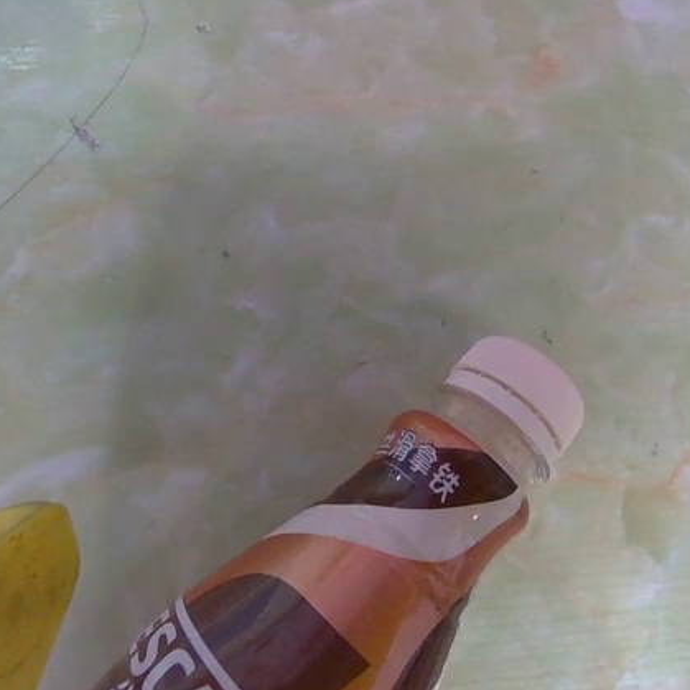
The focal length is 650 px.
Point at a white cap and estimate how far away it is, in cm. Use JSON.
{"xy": [504, 371], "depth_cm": 14.6}
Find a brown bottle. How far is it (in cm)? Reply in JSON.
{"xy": [346, 601], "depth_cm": 11.7}
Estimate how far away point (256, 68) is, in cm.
18.3
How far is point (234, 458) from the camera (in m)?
0.163
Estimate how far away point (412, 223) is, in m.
0.180
